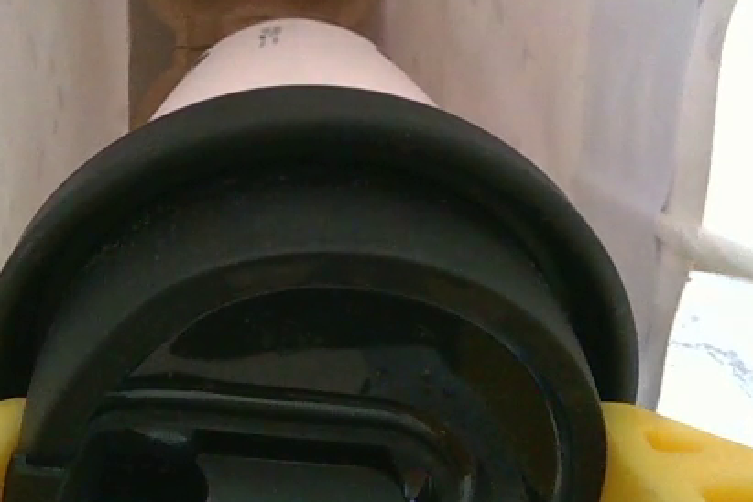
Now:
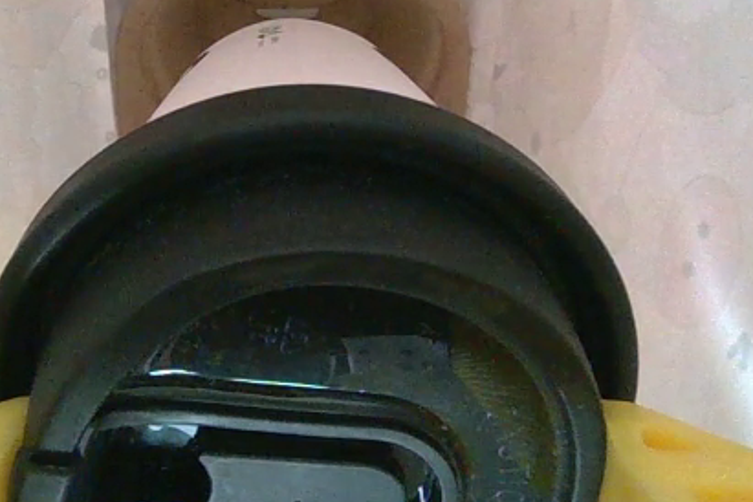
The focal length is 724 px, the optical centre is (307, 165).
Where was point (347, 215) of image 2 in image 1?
on the gripper
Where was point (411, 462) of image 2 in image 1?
moved
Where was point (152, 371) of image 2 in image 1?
moved
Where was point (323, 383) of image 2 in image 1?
moved
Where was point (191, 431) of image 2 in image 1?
moved
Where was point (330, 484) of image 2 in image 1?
moved
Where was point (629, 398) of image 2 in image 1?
on the gripper
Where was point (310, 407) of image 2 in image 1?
moved
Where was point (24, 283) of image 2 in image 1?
on the gripper
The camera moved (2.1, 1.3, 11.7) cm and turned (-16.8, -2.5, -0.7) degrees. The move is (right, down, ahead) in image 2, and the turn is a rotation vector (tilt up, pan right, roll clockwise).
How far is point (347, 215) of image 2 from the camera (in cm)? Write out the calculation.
In image 1: it moves with the camera, so can't triangulate
Depth ≈ 7.0 cm
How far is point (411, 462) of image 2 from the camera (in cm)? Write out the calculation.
In image 1: it moved, so can't triangulate
Depth ≈ 7.6 cm
